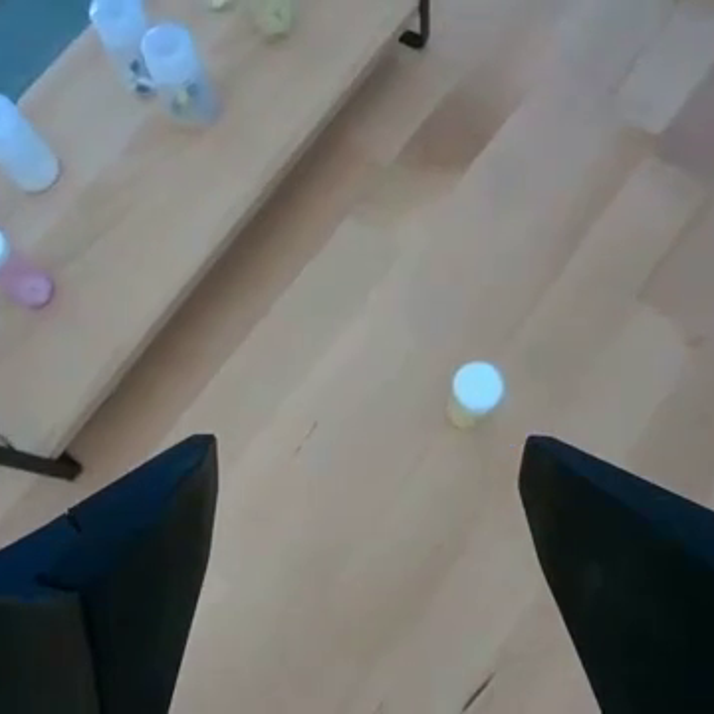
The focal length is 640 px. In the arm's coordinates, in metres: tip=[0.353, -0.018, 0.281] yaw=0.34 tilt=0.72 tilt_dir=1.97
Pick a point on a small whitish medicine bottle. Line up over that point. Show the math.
Small whitish medicine bottle: pixel (476, 377)
Where the gripper would land: (354, 570)
Gap right in the picture ≈ 0.067 m
Gap up in the picture ≈ 0.094 m
Picture right, in the arm's axes = (cos(yaw), sin(yaw)) = (cos(0.34), sin(0.34)) = (0.943, 0.333)
Picture up, in the arm's axes = (-sin(yaw), cos(yaw)) = (-0.333, 0.943)
Move = gap right * picture right + gap up * picture up = 0.067 * (0.943, 0.333) + 0.094 * (-0.333, 0.943) = (0.032, 0.111) m
Goal = tip + move = (0.353, -0.018) + (0.032, 0.111) = (0.385, 0.093) m
Length of the move = sqrt(0.032^2 + 0.111^2) = 0.116 m
Lined up already (within 0.02 m)? 0.116 >= 0.02, so no
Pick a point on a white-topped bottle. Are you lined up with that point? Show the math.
White-topped bottle: pixel (6, 137)
Where the gripper would land: (354, 570)
Gap right in the picture ≈ -0.204 m
Gap up in the picture ≈ 0.246 m
Picture right, in the arm's axes = (cos(yaw), sin(yaw)) = (cos(0.34), sin(0.34)) = (0.943, 0.333)
Picture up, in the arm's axes = (-sin(yaw), cos(yaw)) = (-0.333, 0.943)
Move = gap right * picture right + gap up * picture up = -0.204 * (0.943, 0.333) + 0.246 * (-0.333, 0.943) = (-0.274, 0.164) m
Goal = tip + move = (0.353, -0.018) + (-0.274, 0.164) = (0.079, 0.146) m
Length of the move = sqrt((-0.274)^2 + 0.164^2) = 0.319 m
Lined up (within 0.02 m)? 0.319 >= 0.02, so no
